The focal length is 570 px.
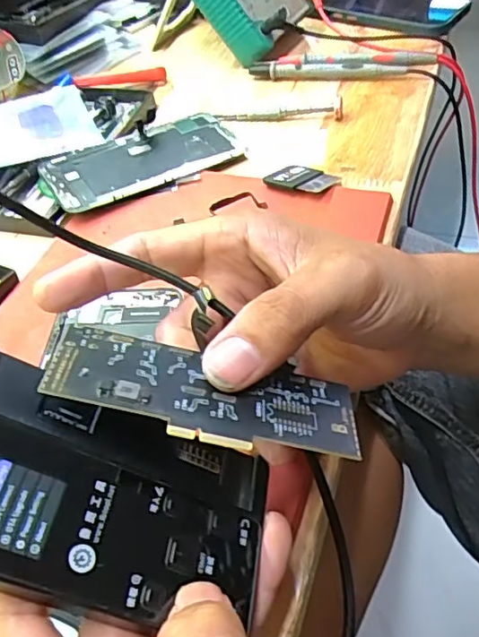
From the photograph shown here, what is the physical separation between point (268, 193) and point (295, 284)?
0.184 m

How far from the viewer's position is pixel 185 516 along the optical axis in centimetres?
17.9

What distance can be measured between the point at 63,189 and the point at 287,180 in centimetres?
15.0

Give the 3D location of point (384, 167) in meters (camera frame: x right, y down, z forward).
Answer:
(0.098, -0.102, 0.386)

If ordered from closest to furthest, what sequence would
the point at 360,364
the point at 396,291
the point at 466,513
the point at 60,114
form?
the point at 396,291 → the point at 360,364 → the point at 466,513 → the point at 60,114

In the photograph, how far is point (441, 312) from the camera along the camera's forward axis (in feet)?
0.781

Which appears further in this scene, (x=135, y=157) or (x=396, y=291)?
(x=135, y=157)

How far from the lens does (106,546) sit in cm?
16.3

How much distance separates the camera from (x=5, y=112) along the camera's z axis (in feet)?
1.401

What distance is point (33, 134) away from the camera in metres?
0.420

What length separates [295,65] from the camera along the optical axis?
48.0 cm

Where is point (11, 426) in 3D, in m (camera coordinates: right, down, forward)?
(-0.067, 0.032, 0.167)

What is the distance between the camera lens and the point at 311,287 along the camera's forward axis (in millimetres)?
192

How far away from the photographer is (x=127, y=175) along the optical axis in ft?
1.297

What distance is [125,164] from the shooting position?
403mm

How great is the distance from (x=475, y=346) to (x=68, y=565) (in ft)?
0.633

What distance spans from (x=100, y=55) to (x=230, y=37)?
129 mm

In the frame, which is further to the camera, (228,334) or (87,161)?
(87,161)

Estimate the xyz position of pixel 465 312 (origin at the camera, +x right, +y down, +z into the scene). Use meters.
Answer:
(0.096, -0.003, 0.246)

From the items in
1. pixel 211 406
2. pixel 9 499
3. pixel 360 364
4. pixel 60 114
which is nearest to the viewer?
pixel 9 499

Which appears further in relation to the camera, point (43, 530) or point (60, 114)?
point (60, 114)

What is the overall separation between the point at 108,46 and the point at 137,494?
0.487 metres
